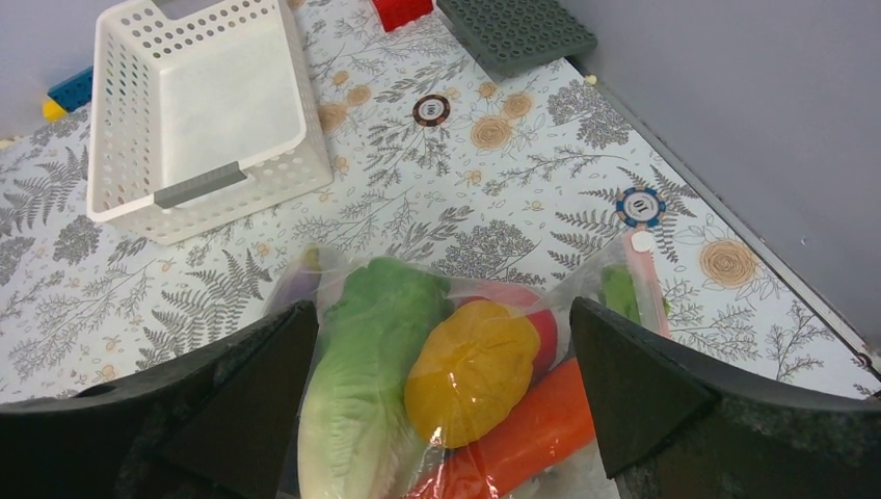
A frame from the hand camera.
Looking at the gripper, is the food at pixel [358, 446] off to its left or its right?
left
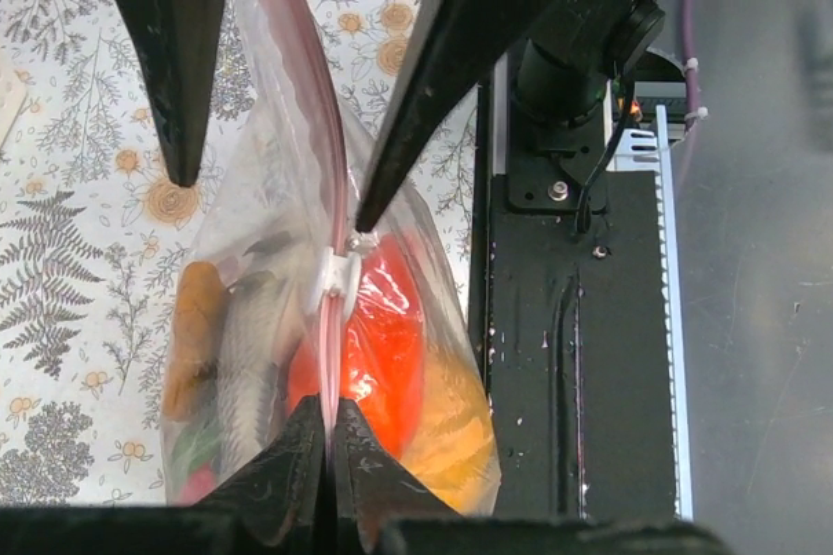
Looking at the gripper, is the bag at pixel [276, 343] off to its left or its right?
left
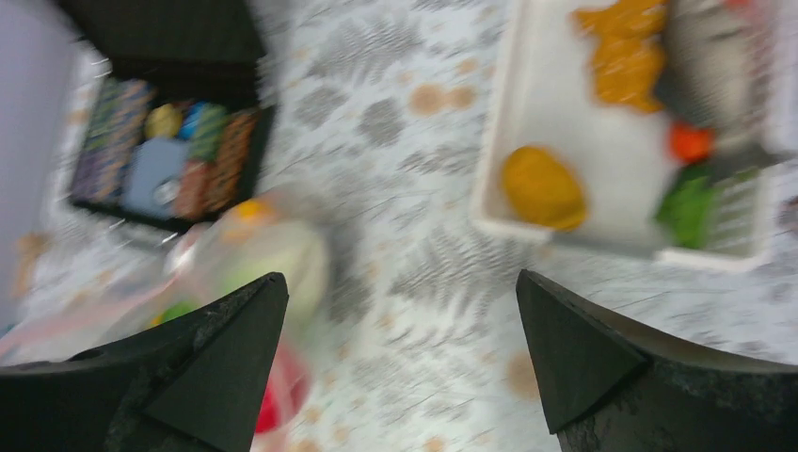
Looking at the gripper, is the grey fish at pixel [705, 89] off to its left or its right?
right
